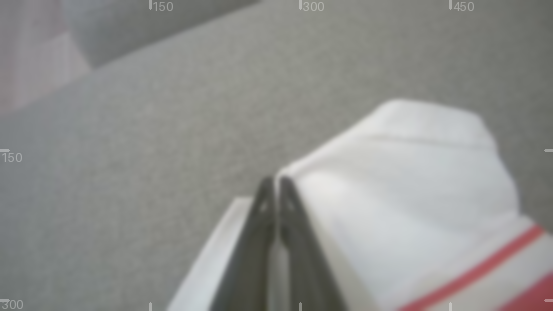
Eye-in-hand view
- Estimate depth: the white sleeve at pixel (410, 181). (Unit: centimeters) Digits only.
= 8.9
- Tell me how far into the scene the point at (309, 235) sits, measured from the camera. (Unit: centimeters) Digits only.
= 6.9
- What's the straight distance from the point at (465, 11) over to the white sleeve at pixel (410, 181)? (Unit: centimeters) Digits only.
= 12.3
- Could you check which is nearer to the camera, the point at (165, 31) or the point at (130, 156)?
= point at (130, 156)
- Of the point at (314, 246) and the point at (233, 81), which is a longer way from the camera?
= point at (233, 81)
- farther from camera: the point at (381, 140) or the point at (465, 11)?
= point at (465, 11)
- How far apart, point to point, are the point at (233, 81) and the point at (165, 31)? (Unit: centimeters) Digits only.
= 20.9
